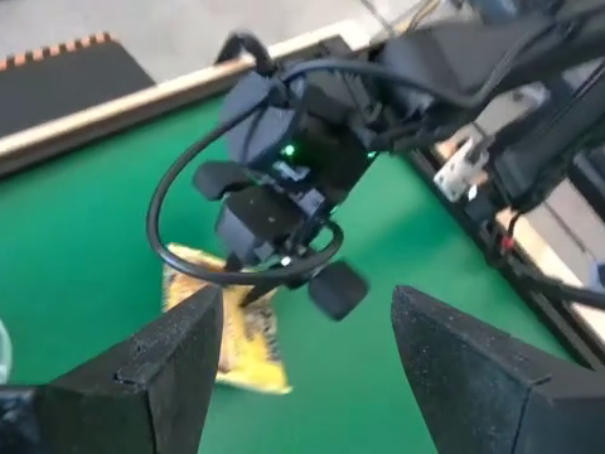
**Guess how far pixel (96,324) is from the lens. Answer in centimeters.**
I'd estimate 35.4 centimeters.

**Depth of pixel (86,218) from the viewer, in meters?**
Pixel (86,218) sits about 0.388 meters away.

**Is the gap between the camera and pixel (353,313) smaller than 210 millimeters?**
no

